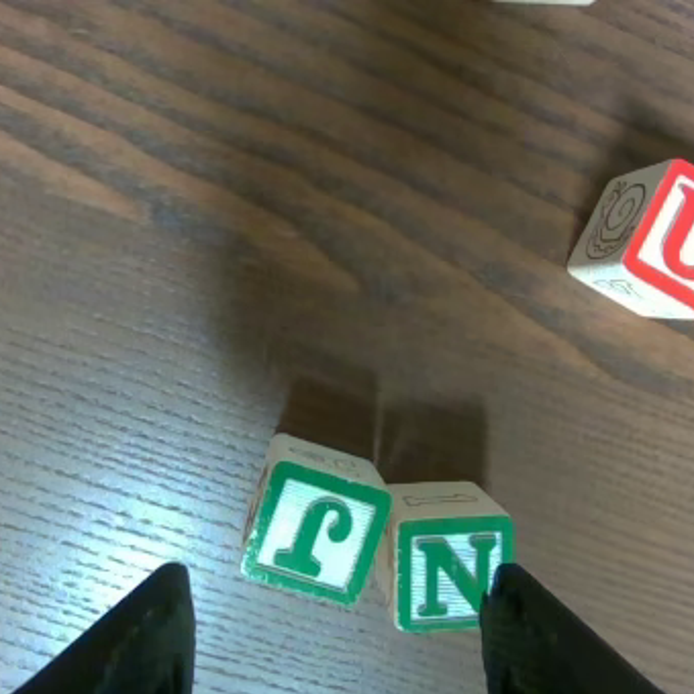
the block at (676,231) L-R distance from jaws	Right 3 inches
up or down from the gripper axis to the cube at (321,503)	Down
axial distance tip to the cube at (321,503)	2 inches
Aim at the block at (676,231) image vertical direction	Up
